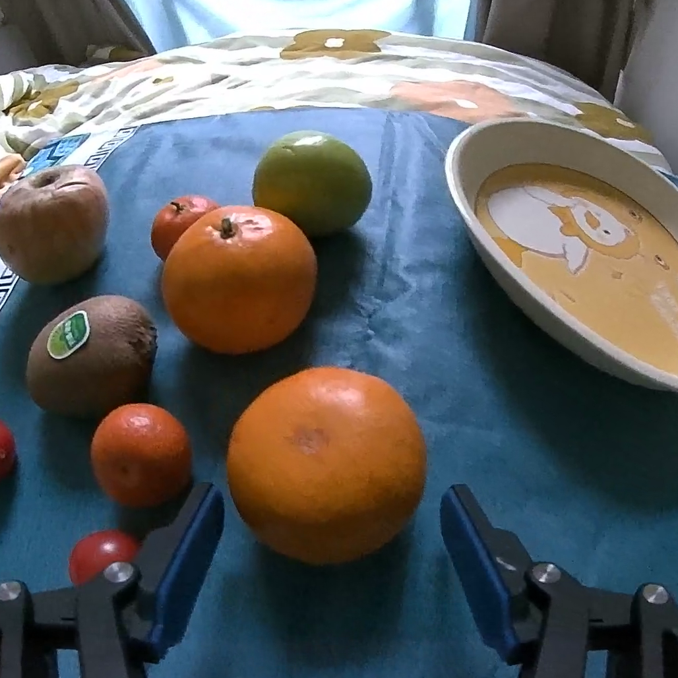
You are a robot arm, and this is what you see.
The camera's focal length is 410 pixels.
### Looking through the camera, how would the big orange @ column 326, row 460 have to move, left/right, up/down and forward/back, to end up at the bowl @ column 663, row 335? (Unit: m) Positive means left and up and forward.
[-0.171, 0.044, 0.056]

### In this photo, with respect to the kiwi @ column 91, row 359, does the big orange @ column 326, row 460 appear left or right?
right

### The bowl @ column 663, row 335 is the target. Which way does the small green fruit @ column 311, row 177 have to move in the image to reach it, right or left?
right

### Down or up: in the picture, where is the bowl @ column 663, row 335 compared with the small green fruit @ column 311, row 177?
down

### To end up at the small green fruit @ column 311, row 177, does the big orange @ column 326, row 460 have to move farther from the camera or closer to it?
farther

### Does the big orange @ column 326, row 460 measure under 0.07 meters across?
Yes

